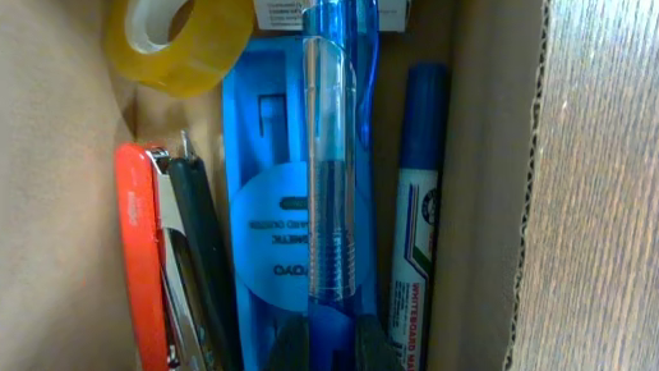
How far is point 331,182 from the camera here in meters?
0.090

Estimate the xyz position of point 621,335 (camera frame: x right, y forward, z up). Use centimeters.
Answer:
(11.8, 16.4, -6.1)

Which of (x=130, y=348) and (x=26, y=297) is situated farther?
(x=130, y=348)

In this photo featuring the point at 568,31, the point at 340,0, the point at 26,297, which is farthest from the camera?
the point at 568,31

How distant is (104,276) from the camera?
169 millimetres

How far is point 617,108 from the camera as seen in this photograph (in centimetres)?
15.5

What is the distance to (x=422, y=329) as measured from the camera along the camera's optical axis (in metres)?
0.155

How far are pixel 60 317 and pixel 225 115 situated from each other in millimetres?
93

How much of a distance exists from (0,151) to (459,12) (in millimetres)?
156

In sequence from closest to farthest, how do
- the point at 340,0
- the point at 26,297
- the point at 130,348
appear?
1. the point at 340,0
2. the point at 26,297
3. the point at 130,348

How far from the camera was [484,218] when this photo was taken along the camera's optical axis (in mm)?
94

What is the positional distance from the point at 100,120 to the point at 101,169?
0.019 metres

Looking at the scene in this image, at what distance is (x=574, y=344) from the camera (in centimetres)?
16.7

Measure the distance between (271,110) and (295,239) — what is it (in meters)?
0.047

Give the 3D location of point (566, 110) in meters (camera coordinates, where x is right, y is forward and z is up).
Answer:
(0.091, 0.157, 0.029)

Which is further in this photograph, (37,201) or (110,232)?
(110,232)

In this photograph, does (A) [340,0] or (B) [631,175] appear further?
(B) [631,175]

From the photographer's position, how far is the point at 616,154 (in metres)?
0.157

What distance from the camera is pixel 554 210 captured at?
0.162 m

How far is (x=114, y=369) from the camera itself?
0.177 metres

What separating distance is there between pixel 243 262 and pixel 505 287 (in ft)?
0.332

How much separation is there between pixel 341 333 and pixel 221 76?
0.343 ft

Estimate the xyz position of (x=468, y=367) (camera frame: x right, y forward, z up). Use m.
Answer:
(0.032, 0.095, -0.042)
